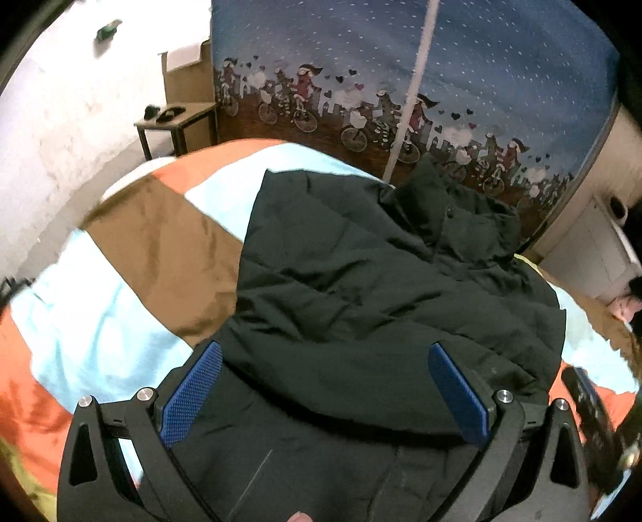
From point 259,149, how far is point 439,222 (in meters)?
0.306

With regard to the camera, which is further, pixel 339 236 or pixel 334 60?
pixel 334 60

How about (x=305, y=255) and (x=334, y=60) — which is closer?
(x=305, y=255)

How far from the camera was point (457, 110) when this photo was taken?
1.819 ft

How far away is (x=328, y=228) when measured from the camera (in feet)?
0.904

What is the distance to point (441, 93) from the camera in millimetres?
533

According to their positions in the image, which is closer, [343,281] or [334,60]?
[343,281]

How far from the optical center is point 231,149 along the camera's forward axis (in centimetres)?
35.1

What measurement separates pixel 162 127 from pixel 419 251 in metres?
0.966

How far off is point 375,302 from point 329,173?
0.604 ft

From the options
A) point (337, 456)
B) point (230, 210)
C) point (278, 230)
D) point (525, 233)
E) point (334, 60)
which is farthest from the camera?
point (525, 233)

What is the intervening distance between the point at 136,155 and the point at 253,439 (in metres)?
1.934

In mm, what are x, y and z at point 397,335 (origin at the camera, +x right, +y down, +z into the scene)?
(67, 58, 214)

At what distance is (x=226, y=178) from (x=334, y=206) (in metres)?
0.161

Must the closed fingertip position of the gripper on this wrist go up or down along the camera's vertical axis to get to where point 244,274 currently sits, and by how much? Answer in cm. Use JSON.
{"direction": "up", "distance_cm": 3.2}

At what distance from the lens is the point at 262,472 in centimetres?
16.4

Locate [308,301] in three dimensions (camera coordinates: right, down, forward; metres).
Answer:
(-0.014, 0.027, 0.225)

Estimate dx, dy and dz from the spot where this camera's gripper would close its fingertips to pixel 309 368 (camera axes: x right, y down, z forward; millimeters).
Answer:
(-12, 48, 70)

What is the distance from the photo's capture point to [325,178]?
0.999 feet

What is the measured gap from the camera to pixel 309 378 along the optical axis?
0.199m

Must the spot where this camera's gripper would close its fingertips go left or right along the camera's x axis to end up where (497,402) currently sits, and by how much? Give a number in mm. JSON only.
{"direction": "right", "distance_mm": 58}

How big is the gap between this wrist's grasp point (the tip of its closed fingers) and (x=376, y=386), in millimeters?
100

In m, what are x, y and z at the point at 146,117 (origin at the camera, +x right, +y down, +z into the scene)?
(-0.749, -0.649, 0.682)

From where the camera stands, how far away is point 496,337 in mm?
224

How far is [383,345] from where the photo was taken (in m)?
0.210

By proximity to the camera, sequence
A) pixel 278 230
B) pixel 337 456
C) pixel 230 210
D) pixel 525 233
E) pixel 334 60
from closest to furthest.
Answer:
1. pixel 337 456
2. pixel 278 230
3. pixel 230 210
4. pixel 334 60
5. pixel 525 233

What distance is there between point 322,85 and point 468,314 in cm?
77.6
